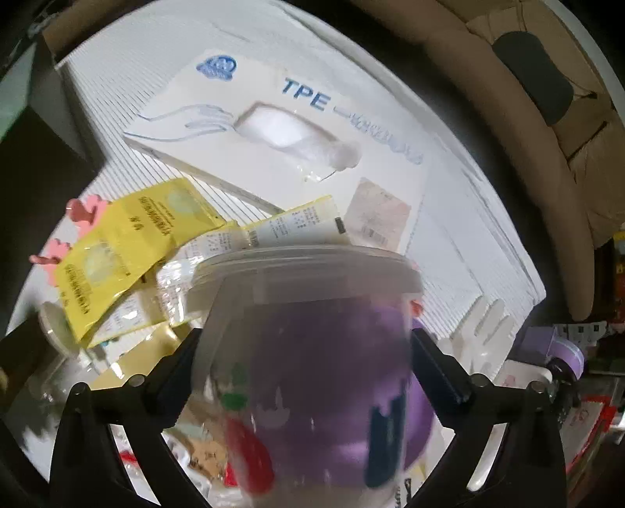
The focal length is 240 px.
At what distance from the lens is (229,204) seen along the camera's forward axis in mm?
165

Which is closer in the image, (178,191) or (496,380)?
(178,191)

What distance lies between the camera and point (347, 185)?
0.173 meters

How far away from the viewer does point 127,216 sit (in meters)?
0.117

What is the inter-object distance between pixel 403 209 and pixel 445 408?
0.152m

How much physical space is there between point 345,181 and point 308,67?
147 mm

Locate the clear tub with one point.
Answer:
(308, 352)

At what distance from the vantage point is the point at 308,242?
0.515 feet

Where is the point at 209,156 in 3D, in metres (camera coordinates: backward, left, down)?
(-0.151, 0.069, -0.074)

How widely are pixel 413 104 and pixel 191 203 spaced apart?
0.820ft

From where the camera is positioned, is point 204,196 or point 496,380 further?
point 496,380

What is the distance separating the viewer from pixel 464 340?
201 mm

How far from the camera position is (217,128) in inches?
6.09

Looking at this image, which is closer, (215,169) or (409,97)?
(215,169)

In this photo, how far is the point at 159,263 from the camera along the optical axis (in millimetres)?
126

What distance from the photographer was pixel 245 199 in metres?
0.162

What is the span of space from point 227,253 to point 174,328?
5.9 cm

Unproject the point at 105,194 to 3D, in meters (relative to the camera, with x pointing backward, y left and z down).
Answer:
(-0.145, 0.170, -0.055)
